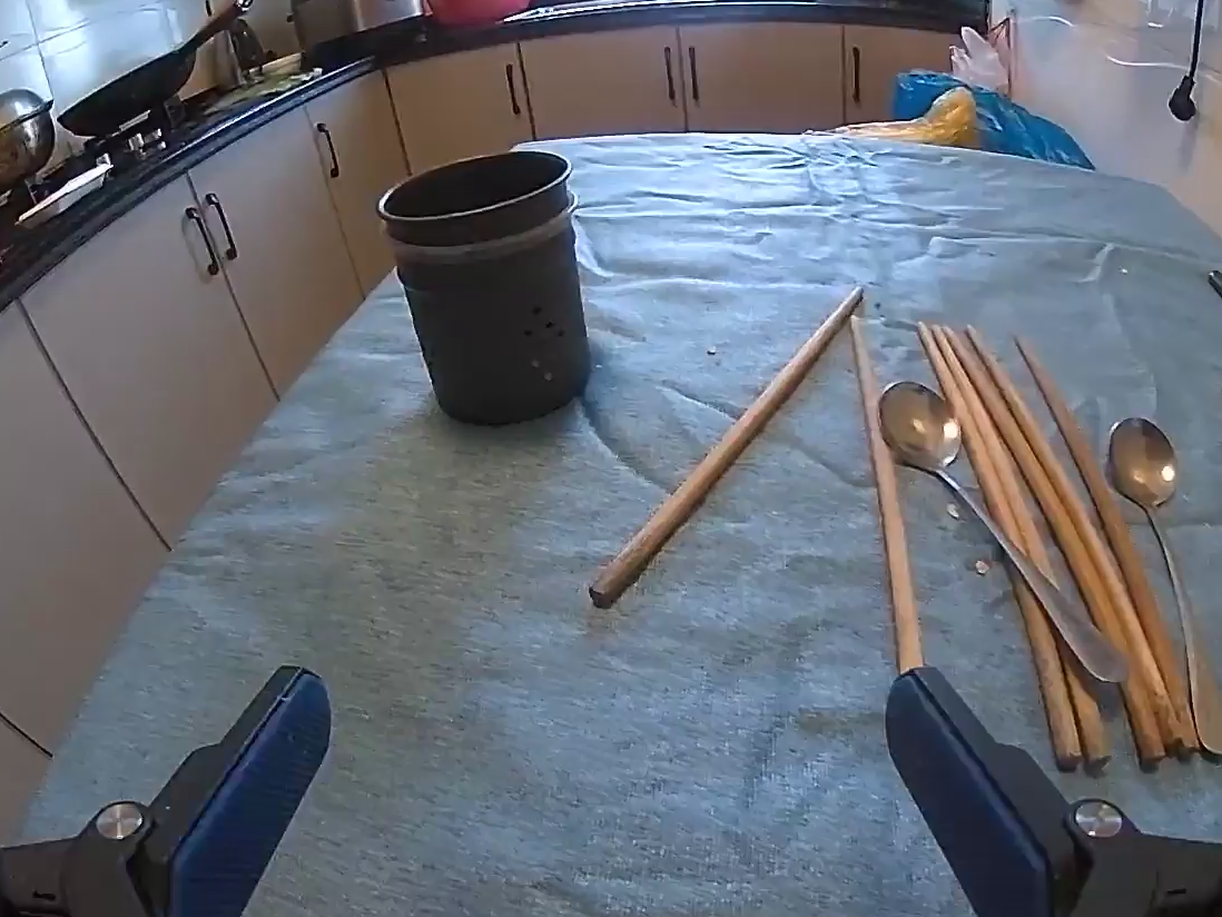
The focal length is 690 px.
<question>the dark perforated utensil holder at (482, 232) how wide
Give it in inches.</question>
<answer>2.8 in.</answer>
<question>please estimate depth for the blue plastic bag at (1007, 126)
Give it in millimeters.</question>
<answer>806 mm.</answer>
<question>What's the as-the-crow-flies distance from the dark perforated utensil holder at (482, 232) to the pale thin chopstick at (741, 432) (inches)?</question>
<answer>5.0 in.</answer>
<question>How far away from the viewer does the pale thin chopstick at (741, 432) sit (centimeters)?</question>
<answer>27.2 cm.</answer>
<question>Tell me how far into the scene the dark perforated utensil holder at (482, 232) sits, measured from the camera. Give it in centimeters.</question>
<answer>23.9 cm.</answer>
